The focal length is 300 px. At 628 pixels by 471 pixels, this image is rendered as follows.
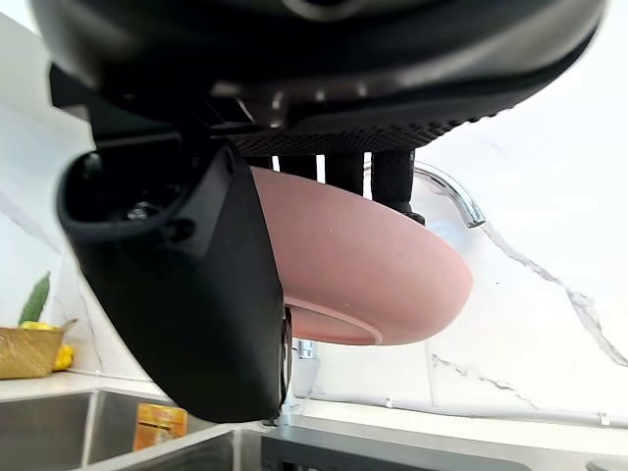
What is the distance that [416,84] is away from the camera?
0.161 ft

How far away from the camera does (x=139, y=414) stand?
409 mm

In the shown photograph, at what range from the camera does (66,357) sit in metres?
0.729

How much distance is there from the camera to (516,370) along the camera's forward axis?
31.7 centimetres

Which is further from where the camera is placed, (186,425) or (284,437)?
(186,425)

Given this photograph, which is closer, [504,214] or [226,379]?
[226,379]

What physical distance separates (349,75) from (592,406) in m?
0.394

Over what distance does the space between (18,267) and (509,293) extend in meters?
1.212

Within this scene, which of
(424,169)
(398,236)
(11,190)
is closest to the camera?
(398,236)

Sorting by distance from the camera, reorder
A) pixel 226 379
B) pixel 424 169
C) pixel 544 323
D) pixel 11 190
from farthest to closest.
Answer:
pixel 11 190, pixel 424 169, pixel 544 323, pixel 226 379

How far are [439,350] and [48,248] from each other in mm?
1139

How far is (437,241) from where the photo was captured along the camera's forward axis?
0.091 meters

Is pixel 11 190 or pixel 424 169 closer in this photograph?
pixel 424 169

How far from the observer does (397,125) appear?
0.063 meters

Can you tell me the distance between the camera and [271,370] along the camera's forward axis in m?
0.072

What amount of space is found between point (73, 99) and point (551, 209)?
420 mm

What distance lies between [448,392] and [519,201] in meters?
0.239

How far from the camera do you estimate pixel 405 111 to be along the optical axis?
5.4 centimetres

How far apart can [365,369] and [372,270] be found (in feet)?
1.150

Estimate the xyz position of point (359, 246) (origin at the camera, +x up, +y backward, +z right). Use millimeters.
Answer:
(-2, -82, 10)

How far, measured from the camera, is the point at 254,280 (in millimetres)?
65

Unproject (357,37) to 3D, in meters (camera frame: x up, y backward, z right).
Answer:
(0.029, -0.043, 0.005)

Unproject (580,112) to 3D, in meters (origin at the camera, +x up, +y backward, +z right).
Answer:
(0.151, -0.349, 0.306)
